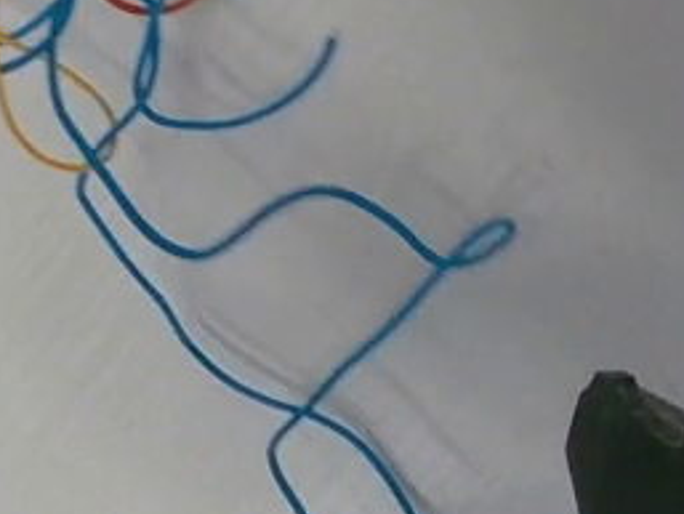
what is distance of point (208, 411) to the camera
In centimetres, please. Roughly 25.0 centimetres.
How distant is point (192, 267) from point (208, 411), in centimetres? Roughly 3.2 centimetres.
Depth estimate for point (666, 336), please. In centimetres, please. Roughly 22.7 centimetres.
the depth at point (192, 267), in centimetres? Roughly 24.7 centimetres.
How far apart, point to point, are point (642, 27) and point (666, 336), in centimetres? Roughly 5.9 centimetres.
Can you tell if point (602, 467) is closer to the camera than point (642, 27)? Reply YES or NO. YES.
